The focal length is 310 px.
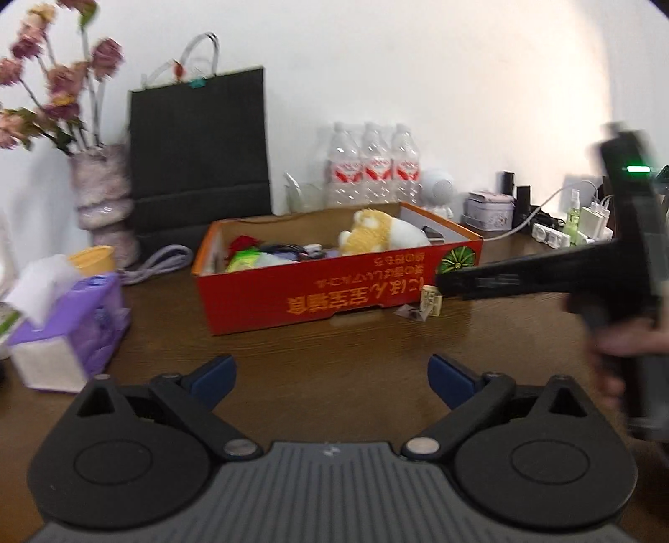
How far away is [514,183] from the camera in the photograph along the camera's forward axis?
694mm

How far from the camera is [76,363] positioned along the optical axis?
20.1 cm

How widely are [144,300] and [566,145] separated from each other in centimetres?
112.5

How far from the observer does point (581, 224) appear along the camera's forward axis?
21.55 inches

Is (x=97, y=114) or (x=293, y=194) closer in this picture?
(x=97, y=114)

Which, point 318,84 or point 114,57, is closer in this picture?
point 114,57

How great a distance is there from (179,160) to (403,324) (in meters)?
0.44

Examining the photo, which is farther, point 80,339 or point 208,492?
point 80,339

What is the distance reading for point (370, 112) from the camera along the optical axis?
1.918 feet

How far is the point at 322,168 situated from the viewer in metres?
0.62

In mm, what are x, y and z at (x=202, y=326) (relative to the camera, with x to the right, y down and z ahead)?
(-148, 53, 333)

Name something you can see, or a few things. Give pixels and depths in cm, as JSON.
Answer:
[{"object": "purple tissue box", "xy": [67, 334], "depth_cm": 19.5}, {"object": "yellow-white plush toy", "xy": [376, 238], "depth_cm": 43.4}, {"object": "small cream block", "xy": [432, 302], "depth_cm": 33.4}, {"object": "crumpled pinkish scrap", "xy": [410, 311], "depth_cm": 34.6}, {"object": "red cardboard box", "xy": [318, 301], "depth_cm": 32.7}]

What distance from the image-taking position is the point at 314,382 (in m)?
0.25

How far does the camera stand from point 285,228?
51.6 centimetres

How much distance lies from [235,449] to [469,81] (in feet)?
2.65

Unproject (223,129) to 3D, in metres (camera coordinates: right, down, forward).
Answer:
(-0.180, -0.249, 0.453)

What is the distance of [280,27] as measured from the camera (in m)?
0.47

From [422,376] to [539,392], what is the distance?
182 mm
